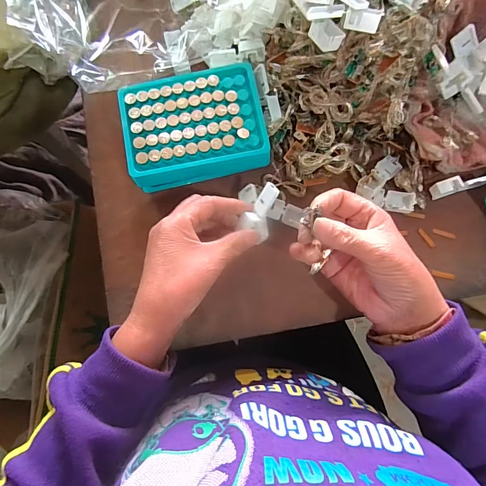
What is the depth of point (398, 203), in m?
0.34
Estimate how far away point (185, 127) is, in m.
0.32
